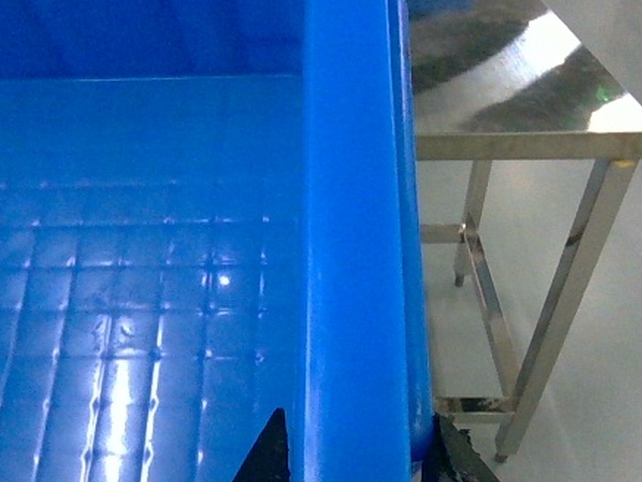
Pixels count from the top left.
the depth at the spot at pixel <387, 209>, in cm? From where the picture was taken, the spot at pixel <387, 209> is about 9.1 cm away.
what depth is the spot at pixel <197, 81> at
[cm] The distance from the camera to the spot at pixel <197, 81> is 30.2 cm.
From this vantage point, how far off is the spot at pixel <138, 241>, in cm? The spot at pixel <138, 241> lies at roughly 27.0 cm from the camera.
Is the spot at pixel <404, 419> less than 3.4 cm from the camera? no
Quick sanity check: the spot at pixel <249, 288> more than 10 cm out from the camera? yes
